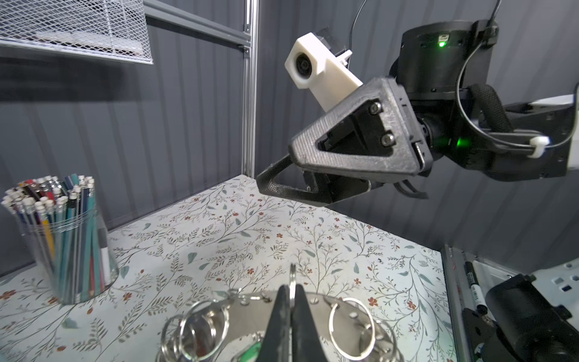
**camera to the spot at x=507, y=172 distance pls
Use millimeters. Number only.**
172

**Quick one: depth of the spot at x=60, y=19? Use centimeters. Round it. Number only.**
29

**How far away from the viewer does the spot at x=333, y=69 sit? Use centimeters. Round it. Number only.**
17

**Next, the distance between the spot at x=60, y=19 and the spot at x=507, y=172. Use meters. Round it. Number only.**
0.56

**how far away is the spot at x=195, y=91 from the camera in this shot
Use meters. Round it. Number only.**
0.60

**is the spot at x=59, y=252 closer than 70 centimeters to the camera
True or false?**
true

